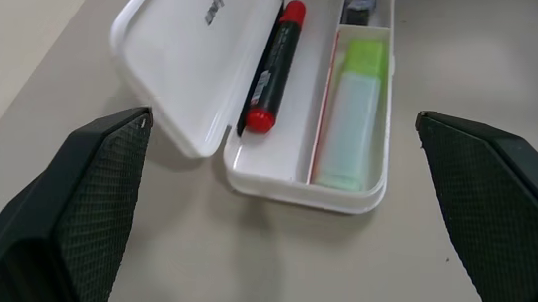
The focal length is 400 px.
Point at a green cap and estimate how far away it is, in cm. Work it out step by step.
Position in the image: (365, 57)
Opposite edges: (346, 53), (385, 60)
Size in pixels = √((385 − 346)² + (60 − 53)²) = 40 px
Real size ≈ 2.6 cm
Depth = focal length × real size ÷ size in pixels = 400 × 2.6 ÷ 40 = 26.0 cm
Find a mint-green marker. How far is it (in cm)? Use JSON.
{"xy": [343, 166], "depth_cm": 20.5}
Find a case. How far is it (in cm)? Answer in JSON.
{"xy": [190, 36], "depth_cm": 20.8}
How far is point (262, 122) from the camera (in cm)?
22.4
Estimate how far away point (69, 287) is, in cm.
6.1
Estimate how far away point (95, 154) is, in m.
0.070
